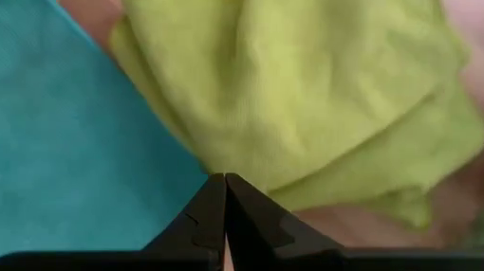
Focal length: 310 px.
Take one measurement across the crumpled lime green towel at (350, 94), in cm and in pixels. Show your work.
Real size ≈ 20.6 cm
Edges: (142, 94), (467, 94)
Apparent size = 467 − 142 = 325 px
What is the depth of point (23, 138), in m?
0.19
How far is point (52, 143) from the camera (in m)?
0.19
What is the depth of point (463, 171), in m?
0.19
